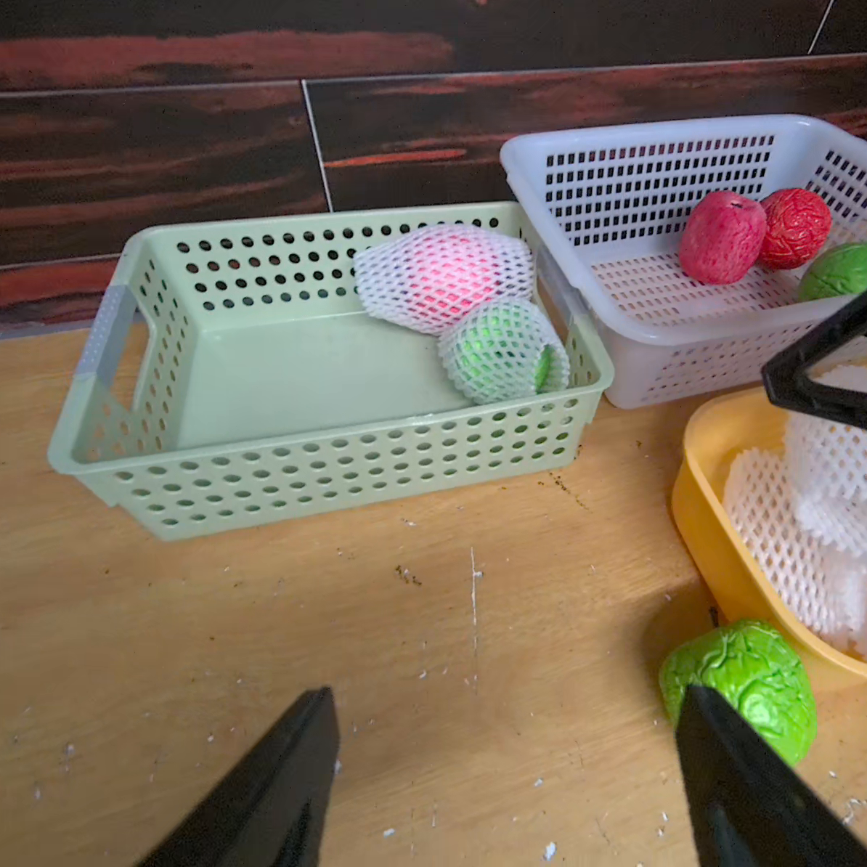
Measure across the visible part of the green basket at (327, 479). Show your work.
Real size ≈ 21.3 cm
Edges: (293, 216), (348, 507)
Apparent size = sqrt((348 - 293)^2 + (507 - 216)^2) = 296 px
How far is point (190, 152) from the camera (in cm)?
35.9
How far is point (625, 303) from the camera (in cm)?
45.2
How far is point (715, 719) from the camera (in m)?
0.08
